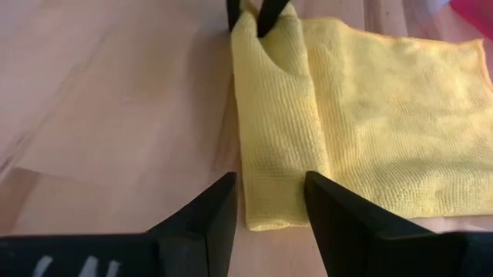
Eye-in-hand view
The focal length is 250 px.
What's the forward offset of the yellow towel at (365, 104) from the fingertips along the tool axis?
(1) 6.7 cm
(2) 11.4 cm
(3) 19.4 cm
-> 1
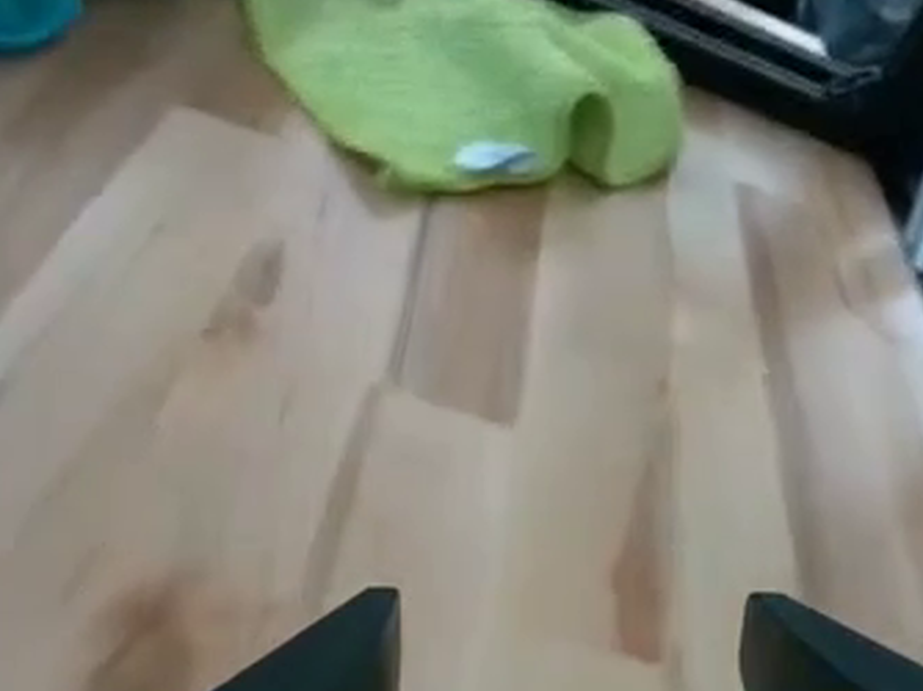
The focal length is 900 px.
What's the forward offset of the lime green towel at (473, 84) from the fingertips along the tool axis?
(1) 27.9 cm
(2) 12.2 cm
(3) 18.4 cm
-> 1
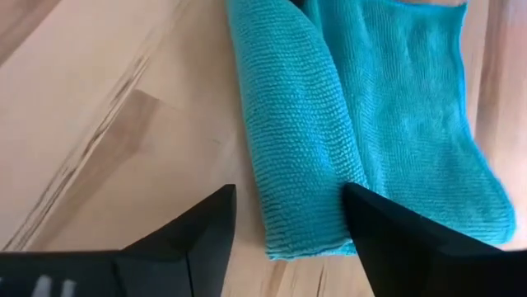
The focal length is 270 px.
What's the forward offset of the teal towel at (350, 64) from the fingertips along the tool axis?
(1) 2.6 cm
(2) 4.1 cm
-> 2
